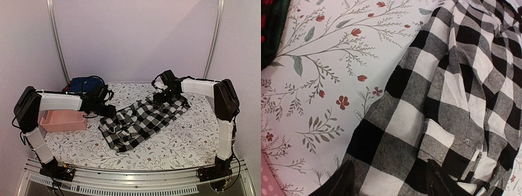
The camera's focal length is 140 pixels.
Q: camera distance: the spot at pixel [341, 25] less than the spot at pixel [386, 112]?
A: no
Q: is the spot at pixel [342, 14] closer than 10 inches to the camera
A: yes
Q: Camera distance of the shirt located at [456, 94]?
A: Around 5.8 inches.
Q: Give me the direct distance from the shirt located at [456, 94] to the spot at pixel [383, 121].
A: Approximately 3.5 inches.
